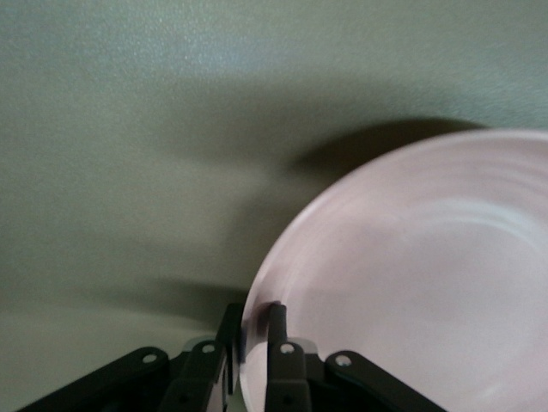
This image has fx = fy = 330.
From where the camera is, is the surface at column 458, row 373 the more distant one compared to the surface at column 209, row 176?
yes
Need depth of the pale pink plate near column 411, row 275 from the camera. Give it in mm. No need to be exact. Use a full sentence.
Seen from the camera, the pale pink plate near column 411, row 275 lies at a depth of 154 millimetres.
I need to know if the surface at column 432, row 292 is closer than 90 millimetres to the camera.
no
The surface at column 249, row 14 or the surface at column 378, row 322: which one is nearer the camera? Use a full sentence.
Weighing the surface at column 249, row 14 against the surface at column 378, row 322 for camera distance, the nearer is the surface at column 249, row 14.
